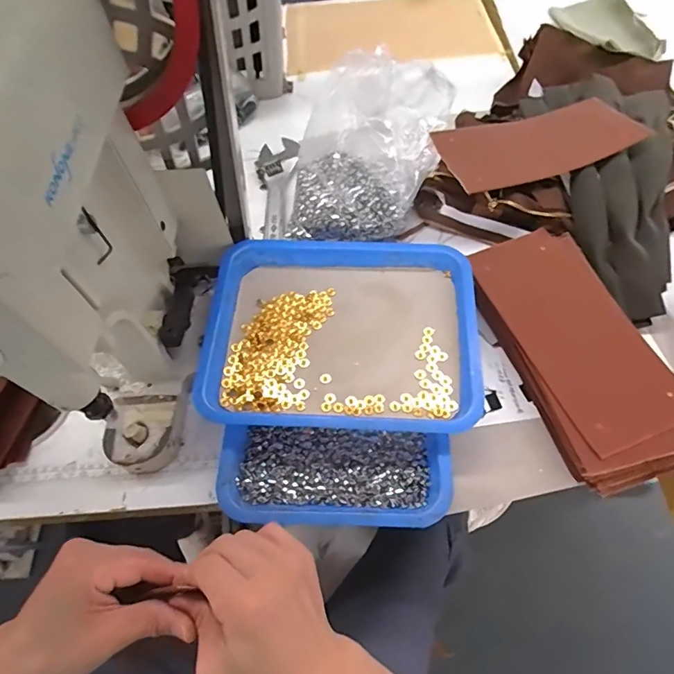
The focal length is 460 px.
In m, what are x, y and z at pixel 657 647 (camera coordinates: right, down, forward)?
(0.824, 0.797, 1.171)

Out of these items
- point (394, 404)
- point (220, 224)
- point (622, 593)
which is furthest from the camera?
point (622, 593)

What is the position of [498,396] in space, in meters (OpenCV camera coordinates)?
(0.173, 0.064, 0.487)

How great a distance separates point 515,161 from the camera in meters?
0.550

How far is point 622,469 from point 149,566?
0.406 meters

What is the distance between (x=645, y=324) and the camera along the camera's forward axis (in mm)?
493

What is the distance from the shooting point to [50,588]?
11.63 inches

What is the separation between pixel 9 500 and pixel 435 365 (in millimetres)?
453

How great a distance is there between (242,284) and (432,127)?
307 mm

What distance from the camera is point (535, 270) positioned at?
511mm

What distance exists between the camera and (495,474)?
0.452m

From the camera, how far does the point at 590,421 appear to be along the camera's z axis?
1.406 ft

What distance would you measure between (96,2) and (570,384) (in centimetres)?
51.3

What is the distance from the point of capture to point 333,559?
87.5 centimetres

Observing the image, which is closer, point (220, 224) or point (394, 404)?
point (394, 404)

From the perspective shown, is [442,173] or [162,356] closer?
[162,356]

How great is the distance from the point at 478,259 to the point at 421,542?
1.164 feet

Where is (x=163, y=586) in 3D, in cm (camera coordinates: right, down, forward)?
(-12.1, 17.5, 31.8)

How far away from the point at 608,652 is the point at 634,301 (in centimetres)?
120.9

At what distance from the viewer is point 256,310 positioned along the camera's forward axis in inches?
20.11

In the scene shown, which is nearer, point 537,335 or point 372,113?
point 537,335

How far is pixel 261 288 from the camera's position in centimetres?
52.1

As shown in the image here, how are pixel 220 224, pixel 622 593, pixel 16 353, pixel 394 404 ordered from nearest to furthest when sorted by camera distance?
pixel 16 353 < pixel 394 404 < pixel 220 224 < pixel 622 593
